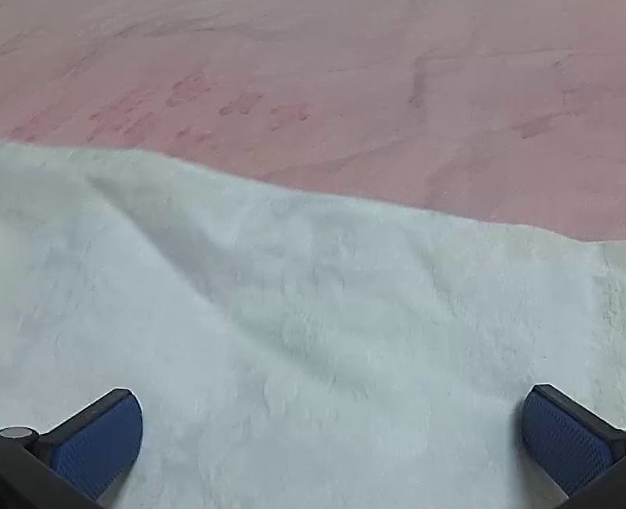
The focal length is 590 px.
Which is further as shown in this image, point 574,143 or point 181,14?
point 181,14

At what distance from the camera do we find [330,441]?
5.51 inches

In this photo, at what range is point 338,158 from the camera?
22.5 cm

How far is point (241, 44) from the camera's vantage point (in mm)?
296

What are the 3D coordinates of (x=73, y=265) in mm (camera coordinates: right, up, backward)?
(-76, -3, -178)

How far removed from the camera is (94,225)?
0.186 m

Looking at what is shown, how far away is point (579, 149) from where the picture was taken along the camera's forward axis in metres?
0.225

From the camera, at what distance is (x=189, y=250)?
17.8 cm

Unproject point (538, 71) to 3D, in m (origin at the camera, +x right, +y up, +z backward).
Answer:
(0.111, 0.091, -0.268)

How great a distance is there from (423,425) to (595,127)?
0.547 feet

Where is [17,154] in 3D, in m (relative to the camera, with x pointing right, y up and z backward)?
(-0.113, 0.038, -0.205)

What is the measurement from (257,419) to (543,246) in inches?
3.89

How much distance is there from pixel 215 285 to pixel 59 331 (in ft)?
0.163

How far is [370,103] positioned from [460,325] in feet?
0.417

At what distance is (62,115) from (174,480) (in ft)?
0.642

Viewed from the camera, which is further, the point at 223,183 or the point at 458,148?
the point at 458,148

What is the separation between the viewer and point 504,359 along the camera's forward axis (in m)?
0.151

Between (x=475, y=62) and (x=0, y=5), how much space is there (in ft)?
1.136

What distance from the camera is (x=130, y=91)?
0.885 ft

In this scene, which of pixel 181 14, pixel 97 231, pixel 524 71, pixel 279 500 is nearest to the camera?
pixel 279 500

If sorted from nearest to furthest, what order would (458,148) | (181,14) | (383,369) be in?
(383,369)
(458,148)
(181,14)

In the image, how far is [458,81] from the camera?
26.2cm

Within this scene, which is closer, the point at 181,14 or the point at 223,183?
the point at 223,183
